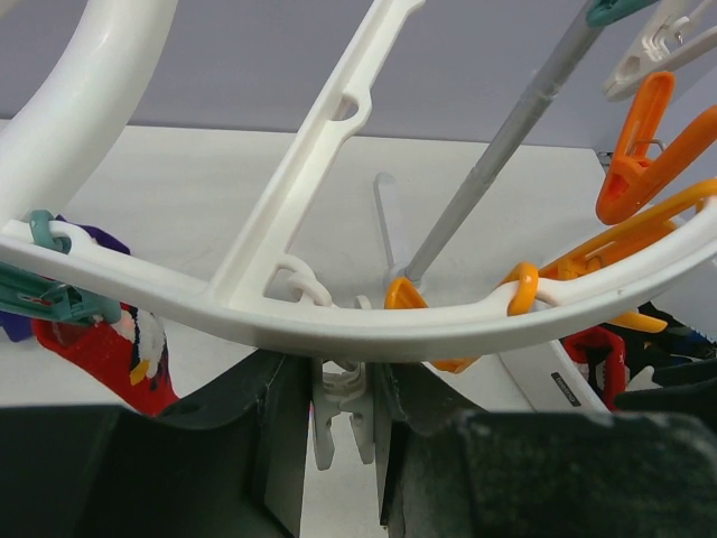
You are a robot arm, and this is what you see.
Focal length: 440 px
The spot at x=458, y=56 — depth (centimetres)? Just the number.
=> 63.9
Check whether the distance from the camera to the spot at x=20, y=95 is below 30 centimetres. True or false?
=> false
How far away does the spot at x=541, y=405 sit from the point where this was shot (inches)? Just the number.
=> 22.8
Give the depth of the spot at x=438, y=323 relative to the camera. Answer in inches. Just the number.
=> 3.9
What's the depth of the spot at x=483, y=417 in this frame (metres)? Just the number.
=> 0.034
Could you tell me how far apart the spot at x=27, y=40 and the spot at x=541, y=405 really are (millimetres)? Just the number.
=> 795
